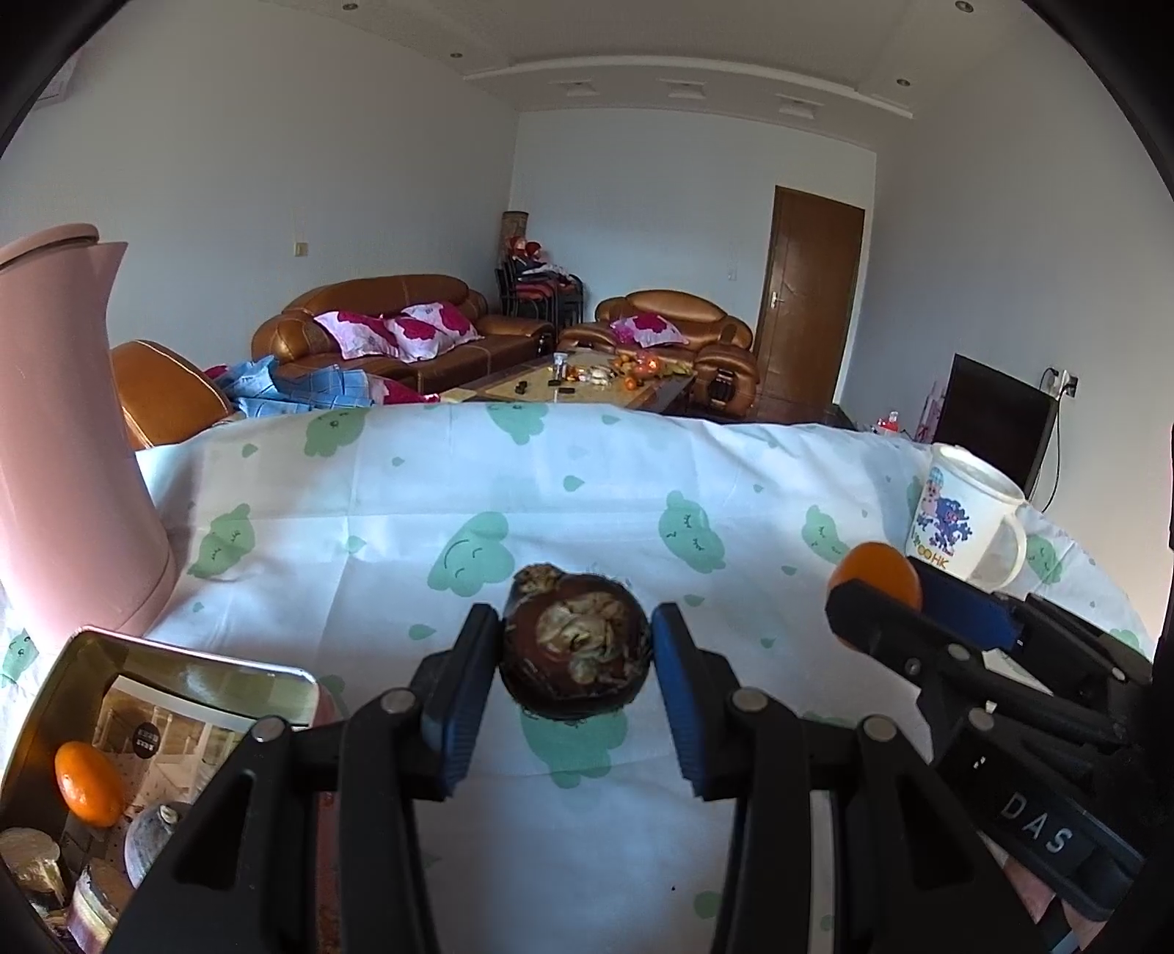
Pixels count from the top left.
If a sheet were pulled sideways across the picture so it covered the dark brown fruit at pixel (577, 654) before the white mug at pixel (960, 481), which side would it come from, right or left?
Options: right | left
left
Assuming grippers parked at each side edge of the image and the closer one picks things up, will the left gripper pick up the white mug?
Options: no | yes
no
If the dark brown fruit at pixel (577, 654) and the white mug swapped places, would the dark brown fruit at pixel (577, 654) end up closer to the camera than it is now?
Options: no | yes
no
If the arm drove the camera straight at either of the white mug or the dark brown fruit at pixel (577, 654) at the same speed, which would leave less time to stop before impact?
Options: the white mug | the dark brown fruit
the dark brown fruit
